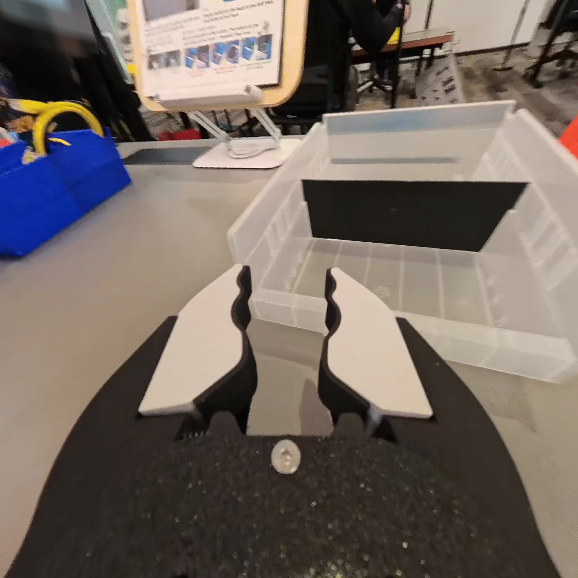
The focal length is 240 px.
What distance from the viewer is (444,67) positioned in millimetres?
1666

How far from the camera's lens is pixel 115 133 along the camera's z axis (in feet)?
4.39

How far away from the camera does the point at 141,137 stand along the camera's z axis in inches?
58.09

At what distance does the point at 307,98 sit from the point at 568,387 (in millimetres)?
1907

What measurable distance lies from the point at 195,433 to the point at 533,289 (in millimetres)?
230

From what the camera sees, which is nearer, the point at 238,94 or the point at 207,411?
the point at 207,411

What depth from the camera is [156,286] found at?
0.961ft

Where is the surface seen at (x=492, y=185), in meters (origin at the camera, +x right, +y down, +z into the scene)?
(0.172, -0.088, 0.206)

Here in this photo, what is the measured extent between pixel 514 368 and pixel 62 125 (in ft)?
5.08

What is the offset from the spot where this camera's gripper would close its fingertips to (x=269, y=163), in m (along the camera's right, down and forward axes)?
(-0.041, -0.248, 0.358)

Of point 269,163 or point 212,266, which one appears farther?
point 269,163

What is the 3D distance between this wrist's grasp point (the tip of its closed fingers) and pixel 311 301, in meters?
0.04

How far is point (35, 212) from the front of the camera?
38.4 cm

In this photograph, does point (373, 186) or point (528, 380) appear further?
point (373, 186)

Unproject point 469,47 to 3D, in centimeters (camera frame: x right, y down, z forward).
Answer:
(305.4, -407.6, 409.7)

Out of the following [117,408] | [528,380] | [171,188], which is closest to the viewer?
[117,408]

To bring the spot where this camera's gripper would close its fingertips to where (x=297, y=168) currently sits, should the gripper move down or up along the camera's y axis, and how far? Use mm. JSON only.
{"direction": "up", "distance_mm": 116}

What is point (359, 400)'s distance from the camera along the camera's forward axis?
2.53 inches

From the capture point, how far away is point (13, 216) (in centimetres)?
35.9

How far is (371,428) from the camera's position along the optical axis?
0.07 meters

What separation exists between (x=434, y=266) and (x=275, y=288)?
16.7 centimetres

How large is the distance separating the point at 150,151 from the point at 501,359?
87.1 centimetres

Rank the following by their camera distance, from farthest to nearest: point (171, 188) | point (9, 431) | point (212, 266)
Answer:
point (171, 188) → point (212, 266) → point (9, 431)

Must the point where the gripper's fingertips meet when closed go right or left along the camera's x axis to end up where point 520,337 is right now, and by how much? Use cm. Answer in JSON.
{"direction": "right", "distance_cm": 13.4}

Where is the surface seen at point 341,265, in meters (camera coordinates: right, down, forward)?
(0.059, -0.026, 0.272)

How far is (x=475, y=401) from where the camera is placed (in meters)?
0.06

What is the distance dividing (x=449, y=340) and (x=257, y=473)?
149mm
